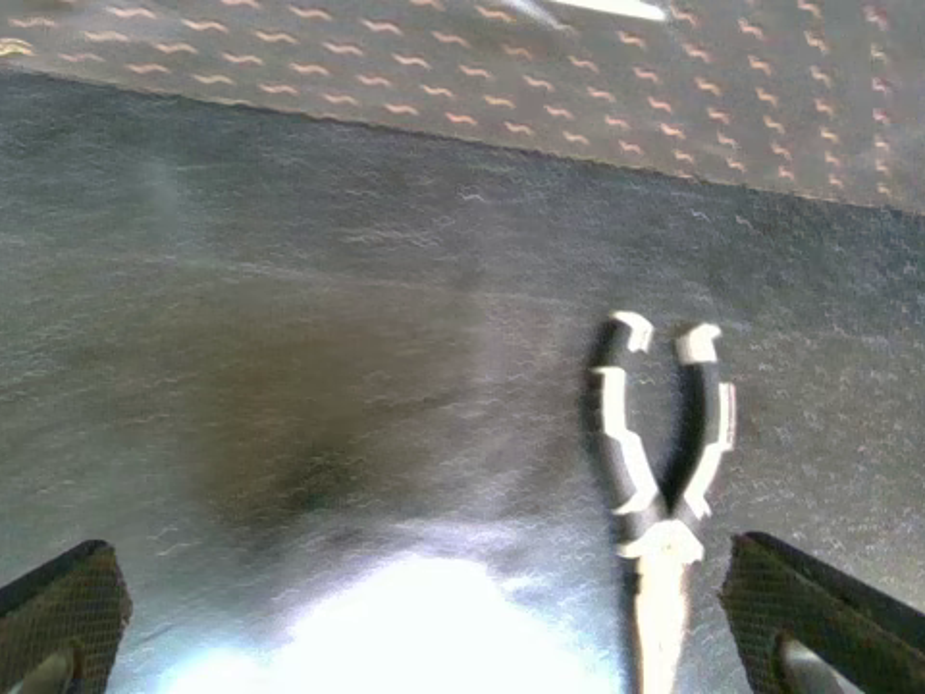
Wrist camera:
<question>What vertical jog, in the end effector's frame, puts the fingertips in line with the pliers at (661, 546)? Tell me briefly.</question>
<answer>Move 4.2 inches down.</answer>
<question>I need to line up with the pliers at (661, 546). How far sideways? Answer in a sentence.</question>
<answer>Compared with the fingertips, the pliers at (661, 546) sits off to the side by 3.6 inches right.</answer>
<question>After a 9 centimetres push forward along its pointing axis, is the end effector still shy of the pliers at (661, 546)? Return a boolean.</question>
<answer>true</answer>
